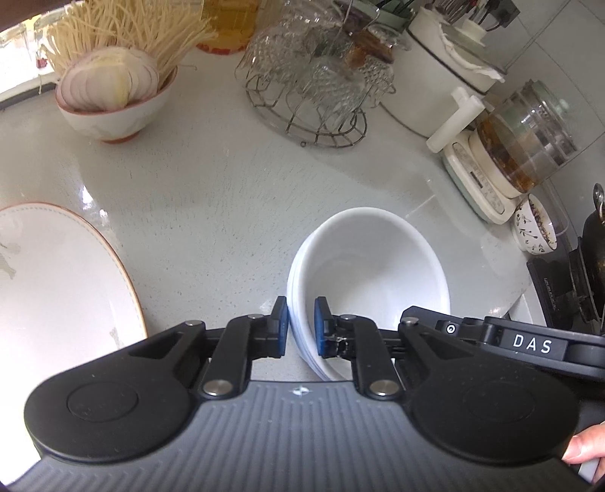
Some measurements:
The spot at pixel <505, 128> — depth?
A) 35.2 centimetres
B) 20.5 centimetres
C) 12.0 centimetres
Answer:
A
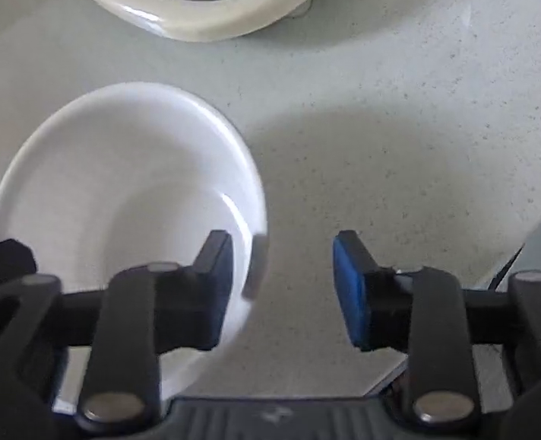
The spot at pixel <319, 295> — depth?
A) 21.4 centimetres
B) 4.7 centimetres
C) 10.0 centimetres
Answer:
A
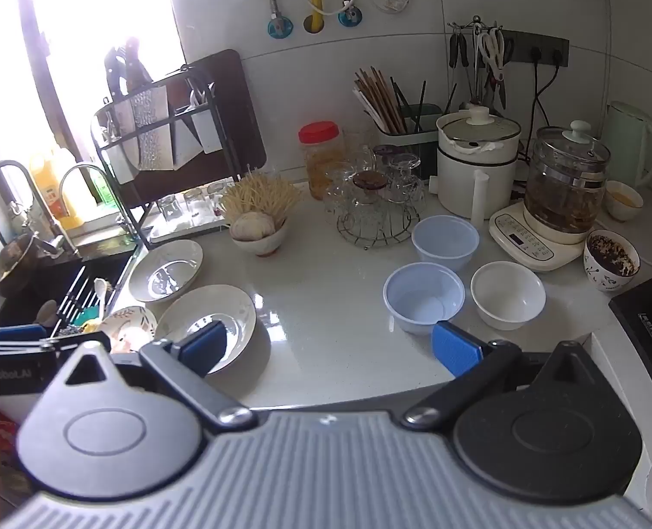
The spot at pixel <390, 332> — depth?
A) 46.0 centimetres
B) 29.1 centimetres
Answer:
A
